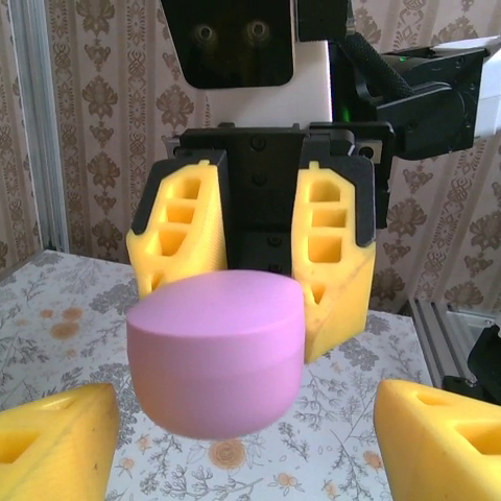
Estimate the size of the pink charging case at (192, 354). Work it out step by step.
True size: about 3.6 cm
Endpoints: (128, 354), (303, 354)
Size in pixels = 303 - 128 = 175 px
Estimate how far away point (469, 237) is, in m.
0.693
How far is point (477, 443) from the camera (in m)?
0.069
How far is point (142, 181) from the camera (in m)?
0.776
